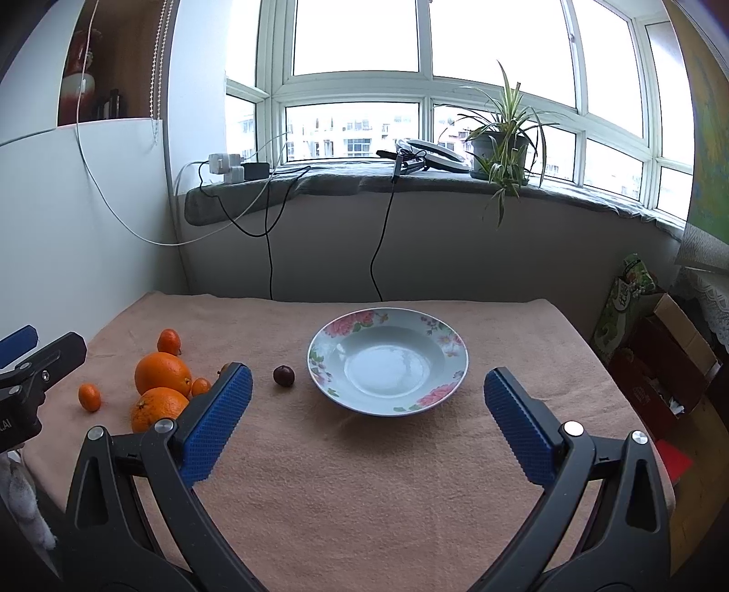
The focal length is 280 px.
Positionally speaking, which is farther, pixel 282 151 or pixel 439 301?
pixel 282 151

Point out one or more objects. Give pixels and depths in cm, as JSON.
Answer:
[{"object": "peach-pink cloth", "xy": [364, 477], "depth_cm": 19.6}, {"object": "pale blue plate", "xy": [387, 360], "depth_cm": 33.1}]

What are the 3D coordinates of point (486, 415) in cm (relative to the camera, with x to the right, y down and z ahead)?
(12.4, 13.2, 24.9)

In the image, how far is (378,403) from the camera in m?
0.257

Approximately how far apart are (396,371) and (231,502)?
22.7 centimetres

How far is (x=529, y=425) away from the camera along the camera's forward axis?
6.7 centimetres

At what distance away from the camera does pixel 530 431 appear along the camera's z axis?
2.60 inches

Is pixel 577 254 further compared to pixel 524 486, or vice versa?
pixel 577 254

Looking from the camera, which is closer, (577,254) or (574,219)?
(574,219)

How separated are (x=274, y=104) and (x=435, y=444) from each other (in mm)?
1396

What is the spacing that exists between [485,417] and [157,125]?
32.04 inches

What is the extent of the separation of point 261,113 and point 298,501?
1382 mm

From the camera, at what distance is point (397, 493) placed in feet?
0.596

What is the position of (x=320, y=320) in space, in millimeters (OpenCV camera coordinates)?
(-70, 51, 419)

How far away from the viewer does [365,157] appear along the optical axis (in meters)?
1.243

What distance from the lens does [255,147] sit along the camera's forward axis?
111.0cm

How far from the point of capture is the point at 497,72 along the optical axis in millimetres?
977

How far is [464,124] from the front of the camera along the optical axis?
43.49 inches
